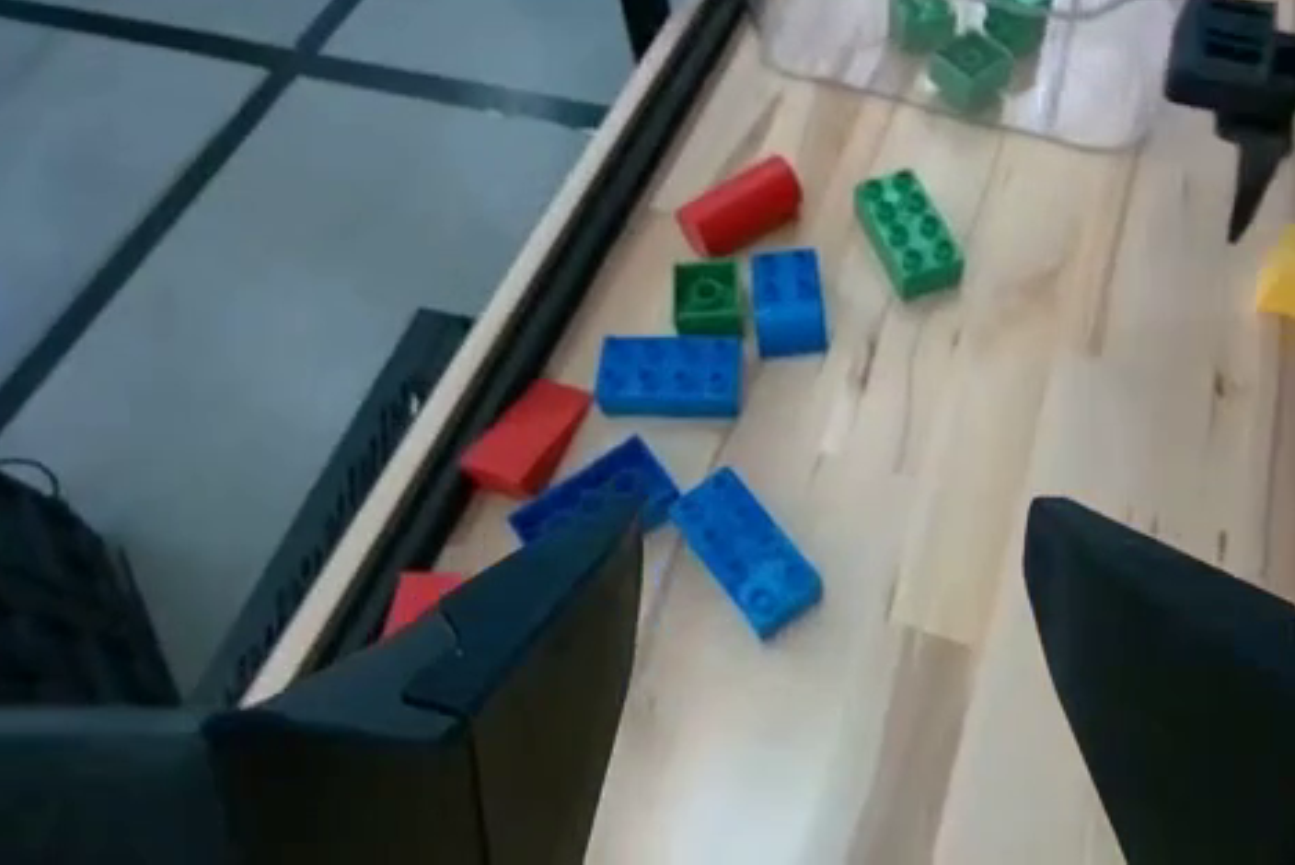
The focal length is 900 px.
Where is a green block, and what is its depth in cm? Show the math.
Pixel: (898, 216)
Edges: (877, 250), (941, 217)
Size in pixels = √((941 - 877)² + (250 - 217)²) = 72 px
Physical size ≈ 3.5 cm
Depth = focal length · physical size / size in pixels = 900 · 3.5 / 72 = 43.8 cm
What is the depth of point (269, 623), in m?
0.659
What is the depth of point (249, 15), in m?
2.051
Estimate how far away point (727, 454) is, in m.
0.398
